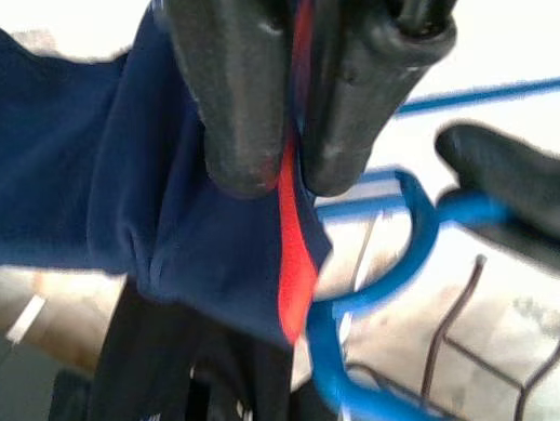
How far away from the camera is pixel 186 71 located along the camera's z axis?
66mm

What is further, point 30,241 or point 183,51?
point 30,241

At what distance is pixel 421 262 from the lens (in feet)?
0.42

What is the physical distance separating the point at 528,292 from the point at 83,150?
120.6 centimetres

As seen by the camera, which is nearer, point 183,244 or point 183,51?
point 183,51

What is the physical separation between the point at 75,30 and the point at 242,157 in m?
0.91

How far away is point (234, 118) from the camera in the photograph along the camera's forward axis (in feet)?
0.22

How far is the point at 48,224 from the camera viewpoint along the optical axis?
0.14 m

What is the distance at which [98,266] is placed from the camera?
0.12 meters

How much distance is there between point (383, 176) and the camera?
0.15m

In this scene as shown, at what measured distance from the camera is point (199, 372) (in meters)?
0.66

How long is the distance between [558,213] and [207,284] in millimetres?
112

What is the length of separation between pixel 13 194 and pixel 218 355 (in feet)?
1.94

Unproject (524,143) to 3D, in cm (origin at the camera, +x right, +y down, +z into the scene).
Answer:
(8.3, -2.3, 15.0)

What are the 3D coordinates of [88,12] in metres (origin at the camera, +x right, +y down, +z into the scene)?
(-0.363, -0.374, 0.813)

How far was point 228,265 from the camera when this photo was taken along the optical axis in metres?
0.12

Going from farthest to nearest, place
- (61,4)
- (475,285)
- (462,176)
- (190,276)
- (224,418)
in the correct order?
(475,285) → (61,4) → (224,418) → (462,176) → (190,276)

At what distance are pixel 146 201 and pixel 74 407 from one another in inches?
27.00

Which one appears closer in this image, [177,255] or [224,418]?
[177,255]

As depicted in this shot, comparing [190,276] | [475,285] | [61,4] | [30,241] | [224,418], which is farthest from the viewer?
[475,285]

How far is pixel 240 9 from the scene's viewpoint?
0.209ft

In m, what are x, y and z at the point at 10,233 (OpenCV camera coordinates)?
(-0.085, 0.007, 0.135)

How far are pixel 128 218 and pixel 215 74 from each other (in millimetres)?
68
